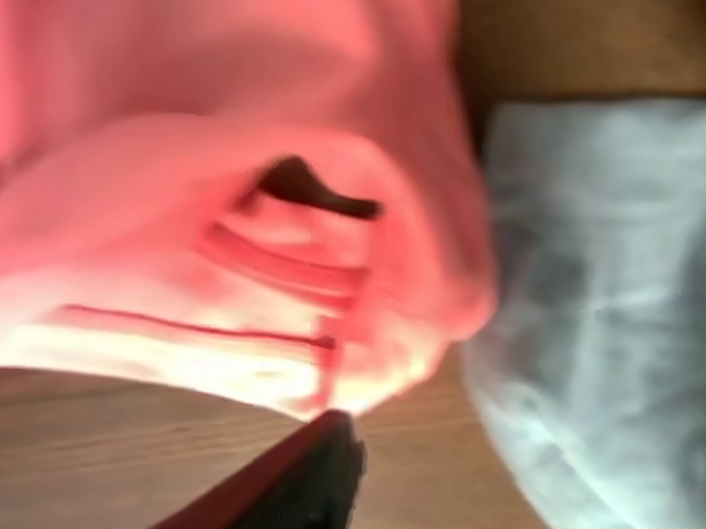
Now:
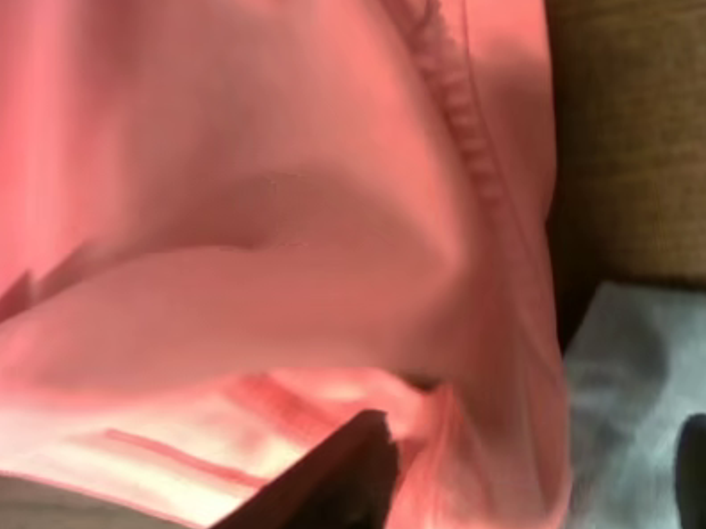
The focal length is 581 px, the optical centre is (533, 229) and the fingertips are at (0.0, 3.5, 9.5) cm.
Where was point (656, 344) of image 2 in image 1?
[553, 151]
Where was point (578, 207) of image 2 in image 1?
[476, 42]
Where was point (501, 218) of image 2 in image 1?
[412, 41]
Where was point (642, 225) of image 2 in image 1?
[531, 51]
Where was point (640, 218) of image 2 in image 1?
[529, 45]
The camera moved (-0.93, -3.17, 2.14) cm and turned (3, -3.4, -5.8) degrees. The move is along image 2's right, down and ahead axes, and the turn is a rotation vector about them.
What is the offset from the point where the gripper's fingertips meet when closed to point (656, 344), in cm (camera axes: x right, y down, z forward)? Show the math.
In image 1: (553, 151)
Lens distortion: small
With the camera's turn undone = (553, 151) rotated by (-3, 3.4, 5.8) degrees = (594, 186)
Parallax in y = 186 - 344 = -158 px
Pixels from centre = 186 - 229 = -43 px
Depth = (focal length * move down - pixels from centre * move ahead) / parallax = (581 * (-3.17) - (-43) * 2.14) / (-158) = (-1841.77 - (-92.02)) / (-158) = -1749.75 / (-158) = 11.1 cm
Right of the camera = (x - centre x) * depth / focal length = (656 - 533) * 11.1 / 581 = 2.3 cm
Down from the camera = (y - centre y) * depth / focal length = (344 - 229) * 11.1 / 581 = 2.2 cm
Offset = (right, down, depth) - fingertips = (2.3, 2.2, 11.1) - (0.0, 3.5, 9.5) = (2.3, -1.3, 1.6) cm
Would the fingertips close on that exact spot? no
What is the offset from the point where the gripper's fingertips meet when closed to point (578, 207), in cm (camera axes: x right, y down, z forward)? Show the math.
In image 1: (476, 42)
Lens distortion: small
With the camera's turn undone = (476, 42) rotated by (-3, 3.4, 5.8) degrees = (528, 73)
Parallax in y = 73 - 207 = -134 px
Pixels from centre = 73 - 229 = -156 px
Depth = (focal length * move down - pixels from centre * move ahead) / parallax = (581 * (-3.17) - (-156) * 2.14) / (-134) = (-1841.77 - (-333.84)) / (-134) = -1507.93 / (-134) = 11.3 cm
Right of the camera = (x - centre x) * depth / focal length = (578 - 533) * 11.3 / 581 = 0.9 cm
Down from the camera = (y - centre y) * depth / focal length = (207 - 229) * 11.3 / 581 = -0.4 cm
Offset = (right, down, depth) - fingertips = (0.9, -0.4, 11.3) - (0.0, 3.5, 9.5) = (0.9, -3.9, 1.8) cm
Would the fingertips close on that exact spot? no
